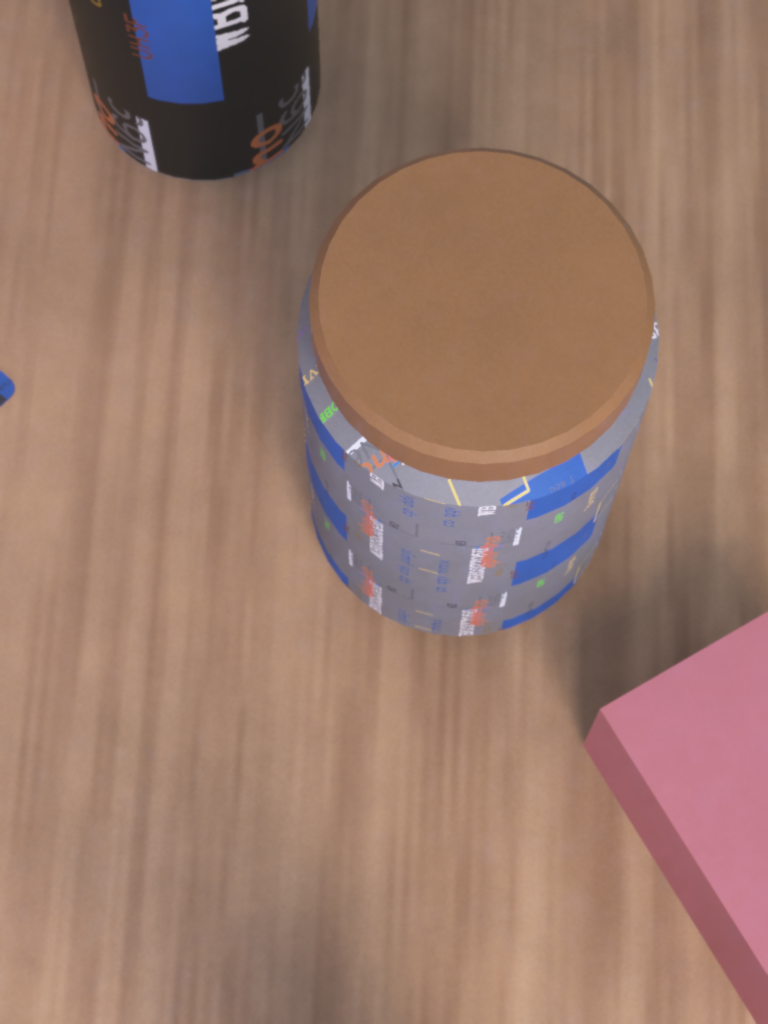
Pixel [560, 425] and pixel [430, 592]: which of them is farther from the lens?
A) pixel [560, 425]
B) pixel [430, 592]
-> B) pixel [430, 592]
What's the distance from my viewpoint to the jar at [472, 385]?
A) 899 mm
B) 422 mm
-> B) 422 mm
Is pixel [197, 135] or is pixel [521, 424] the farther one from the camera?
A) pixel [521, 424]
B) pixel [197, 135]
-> B) pixel [197, 135]
